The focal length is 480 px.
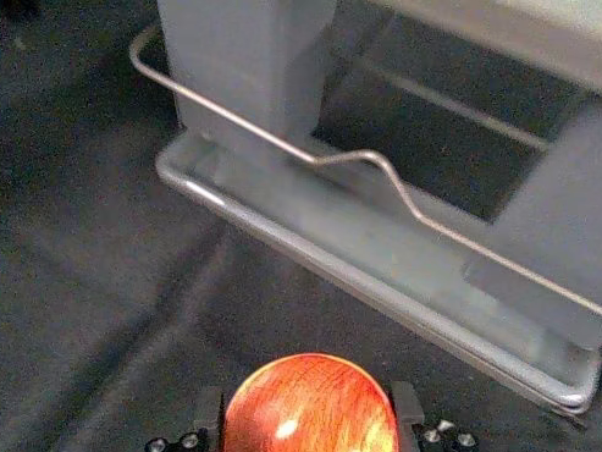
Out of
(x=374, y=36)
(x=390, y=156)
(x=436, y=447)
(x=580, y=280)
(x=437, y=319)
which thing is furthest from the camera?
(x=374, y=36)

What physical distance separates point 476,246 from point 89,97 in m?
0.247

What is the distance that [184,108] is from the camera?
0.223 m

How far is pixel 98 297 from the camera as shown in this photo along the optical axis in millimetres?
230

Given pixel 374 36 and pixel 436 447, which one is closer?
pixel 436 447

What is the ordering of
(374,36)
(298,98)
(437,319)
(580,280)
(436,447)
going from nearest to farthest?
1. (436,447)
2. (580,280)
3. (298,98)
4. (437,319)
5. (374,36)

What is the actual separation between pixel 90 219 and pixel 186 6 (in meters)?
0.128

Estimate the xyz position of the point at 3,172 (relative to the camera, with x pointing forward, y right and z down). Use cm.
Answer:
(25.9, -16.7, -3.0)

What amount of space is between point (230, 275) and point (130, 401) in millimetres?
74

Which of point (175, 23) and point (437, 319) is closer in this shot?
point (175, 23)

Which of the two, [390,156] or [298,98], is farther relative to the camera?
[390,156]

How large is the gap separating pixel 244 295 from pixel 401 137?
14.4cm

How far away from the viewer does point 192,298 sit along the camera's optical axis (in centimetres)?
23.4

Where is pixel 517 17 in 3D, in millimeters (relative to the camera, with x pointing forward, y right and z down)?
(109, 48, -46)

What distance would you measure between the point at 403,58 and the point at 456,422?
245 millimetres

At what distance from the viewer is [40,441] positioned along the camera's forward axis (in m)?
0.198

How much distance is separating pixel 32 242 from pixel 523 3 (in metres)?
0.237

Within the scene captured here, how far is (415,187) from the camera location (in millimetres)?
283

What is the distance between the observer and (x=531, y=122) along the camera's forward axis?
32.0 centimetres

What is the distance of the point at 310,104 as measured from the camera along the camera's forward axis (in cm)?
21.6

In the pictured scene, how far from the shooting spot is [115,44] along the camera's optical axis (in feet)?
1.055

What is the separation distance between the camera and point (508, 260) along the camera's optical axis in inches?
7.10

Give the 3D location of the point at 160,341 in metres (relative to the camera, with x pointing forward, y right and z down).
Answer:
(0.222, -0.066, 0.054)
